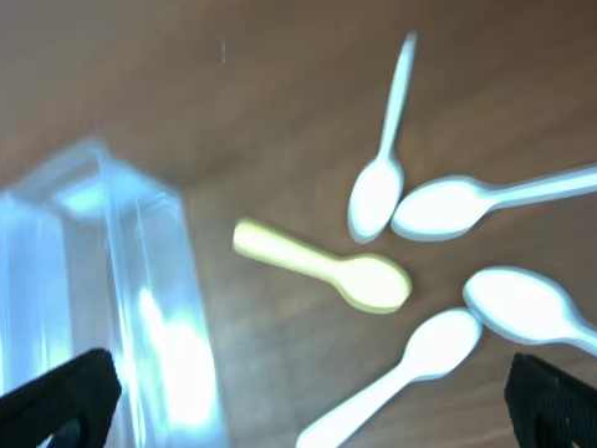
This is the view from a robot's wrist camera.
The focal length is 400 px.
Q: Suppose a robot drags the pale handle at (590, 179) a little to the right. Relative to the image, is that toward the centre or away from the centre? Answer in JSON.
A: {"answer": "away from the centre"}
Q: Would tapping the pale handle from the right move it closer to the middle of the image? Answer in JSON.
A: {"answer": "yes"}
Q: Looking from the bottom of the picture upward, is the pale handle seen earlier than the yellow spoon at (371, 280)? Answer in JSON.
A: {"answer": "no"}
